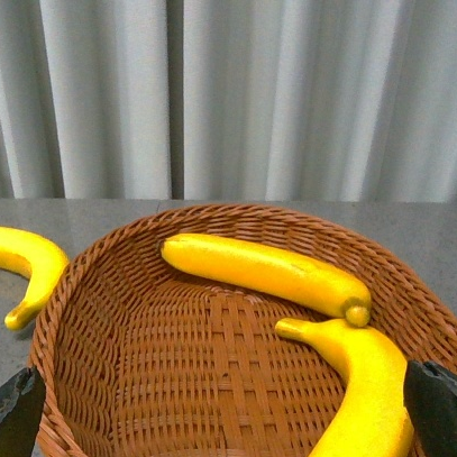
The straighter banana located at 263,270 is how far from the camera?
A. 15 inches
B. 26 inches
A
Exceeds 3 inches in width: the straighter banana located at 263,270?
A. Yes
B. No
B
how far away is the straighter banana located at 263,270 from the curved banana located at 359,427
A. 7 inches
B. 2 inches
C. 4 inches
D. 1 inch
A
I'd like the real length of the straighter banana located at 263,270, please.
A. 23 inches
B. 10 inches
C. 15 inches
D. 7 inches
D
How far away does the curved banana located at 359,427 sit from the point where this was shot?
A. 9 inches
B. 17 inches
A
